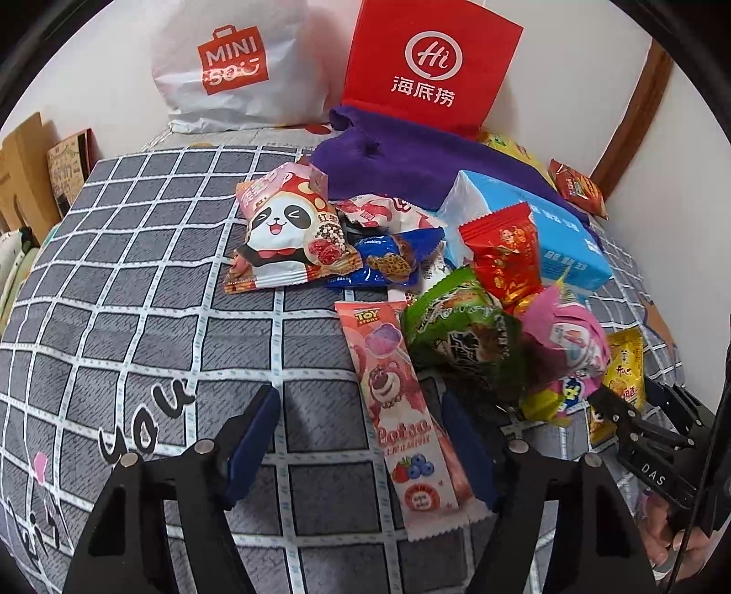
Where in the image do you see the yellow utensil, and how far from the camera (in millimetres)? I'd need a view that shows the yellow utensil, and this one doesn't.
Quick one: depth of the long pink snack packet? Tell me briefly. I'd estimate 115mm.
Camera-to-point at [243, 132] range? Tell me briefly. Close to 297mm.
Give the pixel coordinates of the grey checked bedspread. [137, 320]
